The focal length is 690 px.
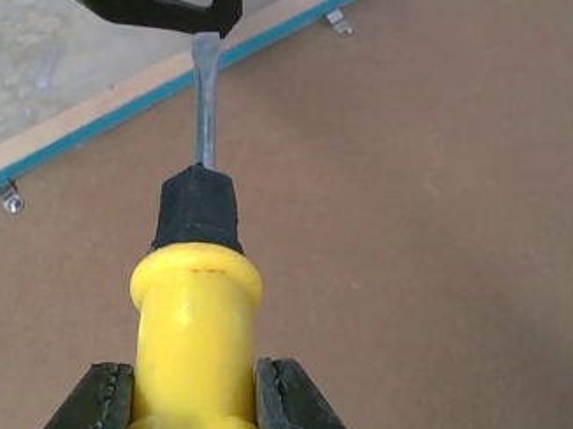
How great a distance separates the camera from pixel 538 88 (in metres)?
0.323

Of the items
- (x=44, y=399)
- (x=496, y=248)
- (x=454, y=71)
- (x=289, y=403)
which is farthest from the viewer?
(x=454, y=71)

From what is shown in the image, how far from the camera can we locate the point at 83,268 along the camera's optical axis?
0.275 metres

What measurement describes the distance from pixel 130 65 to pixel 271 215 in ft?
0.383

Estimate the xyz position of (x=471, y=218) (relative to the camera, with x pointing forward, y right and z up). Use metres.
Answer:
(0.289, 0.073, -0.001)

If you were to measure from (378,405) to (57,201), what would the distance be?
154 millimetres

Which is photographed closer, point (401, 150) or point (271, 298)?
point (271, 298)

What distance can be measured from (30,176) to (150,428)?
0.784 feet

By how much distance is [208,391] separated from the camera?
0.281 feet

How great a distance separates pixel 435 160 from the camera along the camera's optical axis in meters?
0.303

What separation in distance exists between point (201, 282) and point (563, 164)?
0.246m

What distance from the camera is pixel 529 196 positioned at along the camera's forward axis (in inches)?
11.64

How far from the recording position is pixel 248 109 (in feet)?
1.032

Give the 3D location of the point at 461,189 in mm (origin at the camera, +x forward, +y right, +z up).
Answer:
(296, 71, 11)

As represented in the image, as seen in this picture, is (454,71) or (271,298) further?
(454,71)

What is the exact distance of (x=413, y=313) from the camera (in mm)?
269

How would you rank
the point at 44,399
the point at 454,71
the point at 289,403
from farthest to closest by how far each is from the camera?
the point at 454,71 → the point at 44,399 → the point at 289,403

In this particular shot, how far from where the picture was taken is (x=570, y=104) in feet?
1.046

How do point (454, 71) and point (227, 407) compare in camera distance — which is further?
point (454, 71)

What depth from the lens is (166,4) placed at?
0.219 meters

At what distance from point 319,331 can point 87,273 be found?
0.310 feet

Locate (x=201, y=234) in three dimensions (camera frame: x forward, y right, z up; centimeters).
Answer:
(9.9, -1.2, -0.3)

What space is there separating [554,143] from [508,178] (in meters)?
0.028
